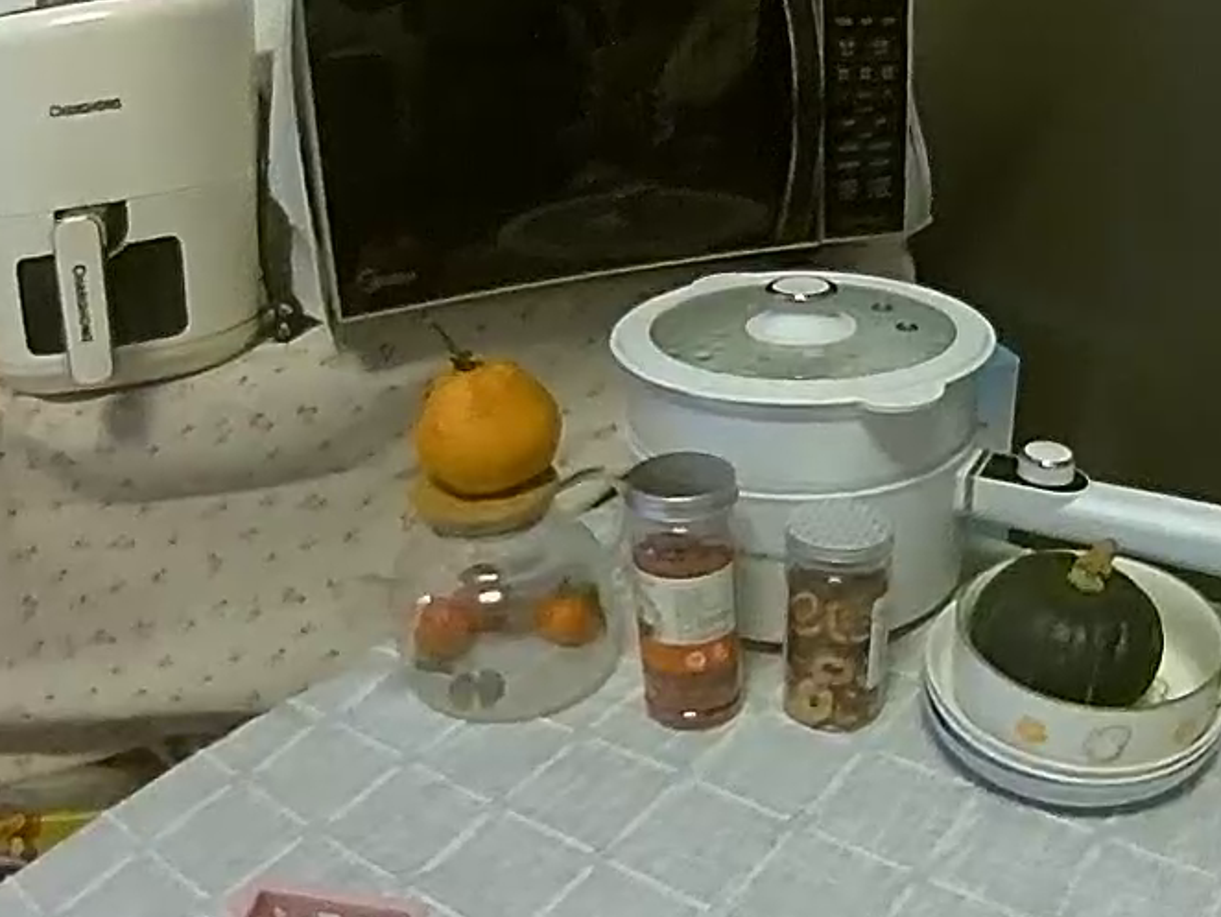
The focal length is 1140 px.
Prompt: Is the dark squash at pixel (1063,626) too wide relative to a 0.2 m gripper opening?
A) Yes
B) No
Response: B

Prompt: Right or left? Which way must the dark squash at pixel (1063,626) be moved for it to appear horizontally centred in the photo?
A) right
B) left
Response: B

